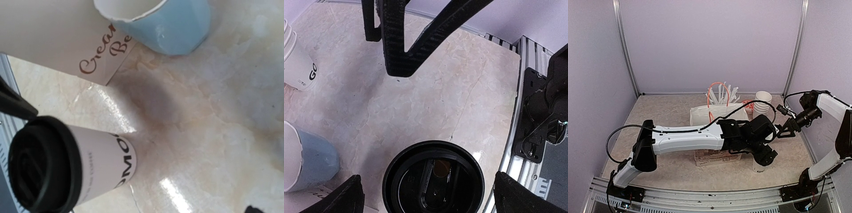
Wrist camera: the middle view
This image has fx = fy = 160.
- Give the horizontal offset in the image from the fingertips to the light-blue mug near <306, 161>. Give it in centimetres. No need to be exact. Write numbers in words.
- thirteen centimetres left
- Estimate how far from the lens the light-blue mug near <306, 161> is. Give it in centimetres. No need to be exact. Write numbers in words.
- thirteen centimetres
